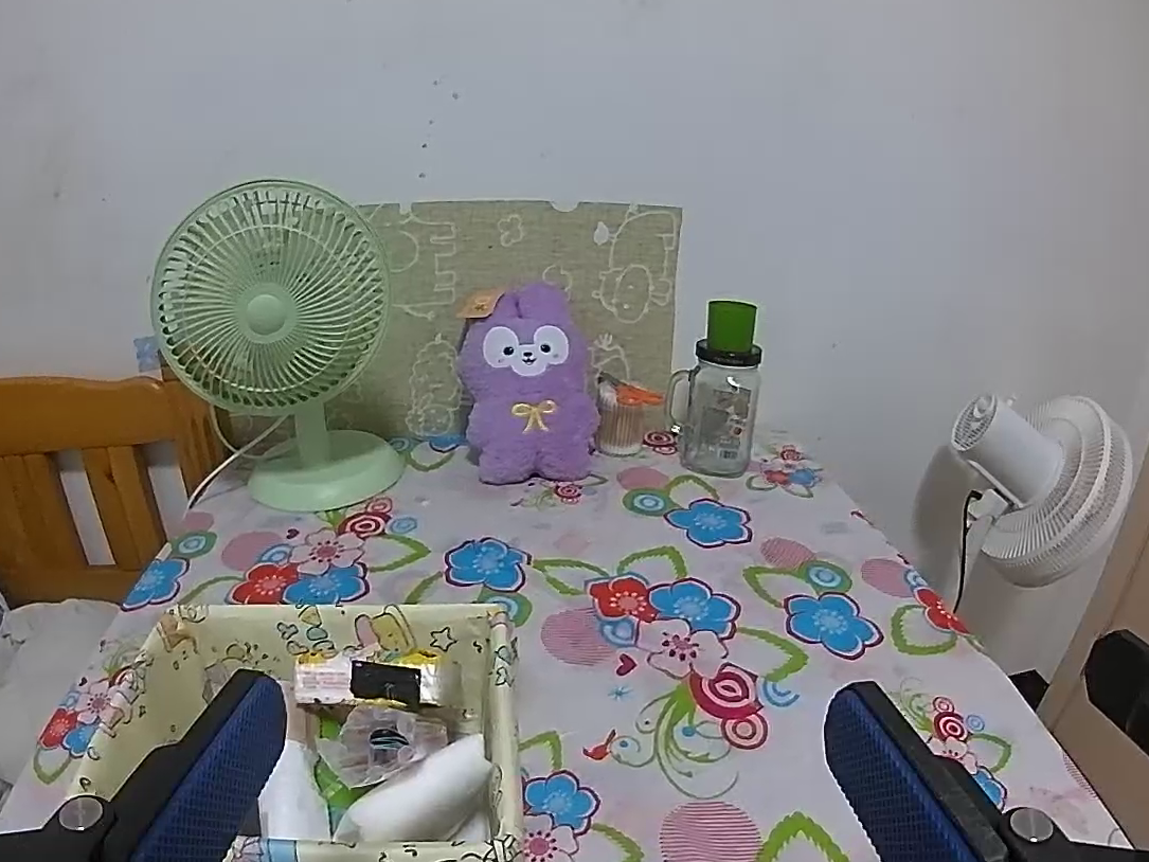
Mirror the photo across its vertical centre line. From the green desk fan at pixel (270, 292), which way is the purple plush toy now, right or left?
1) left
2) right
1) left
Along the camera's left-right direction, which way would the purple plush toy have to move to get closer to the green desk fan at pixel (270, 292): right or left?
1) left
2) right
1) left
Is the white floor fan at pixel (1059, 464) more or less of a hazard to an arm working on the left side of the view than to one on the right?
1) more
2) less
2) less
